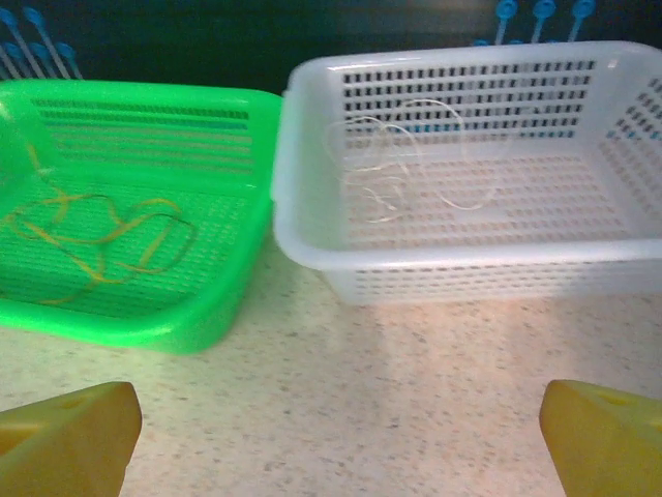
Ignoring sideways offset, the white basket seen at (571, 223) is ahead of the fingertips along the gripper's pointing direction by 0.279 m.
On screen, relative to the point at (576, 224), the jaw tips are lower.
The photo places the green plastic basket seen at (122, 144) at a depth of 0.439 m.
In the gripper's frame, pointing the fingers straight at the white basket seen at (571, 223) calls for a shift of 0.219 m to the right and 0.068 m down.
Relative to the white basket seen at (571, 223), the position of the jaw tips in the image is lower.
